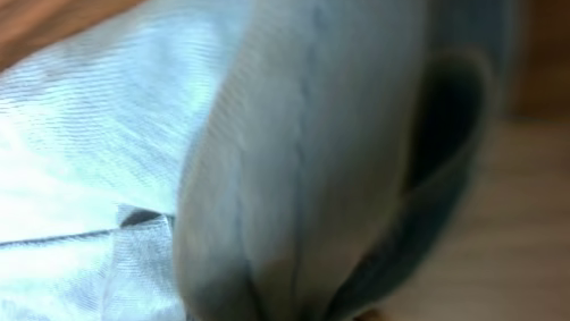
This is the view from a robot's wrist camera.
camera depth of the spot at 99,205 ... 99 mm
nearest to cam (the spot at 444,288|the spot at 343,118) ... the spot at 343,118
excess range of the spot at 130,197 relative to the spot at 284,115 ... 26 mm
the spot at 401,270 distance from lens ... 84 mm
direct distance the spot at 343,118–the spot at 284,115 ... 10 mm
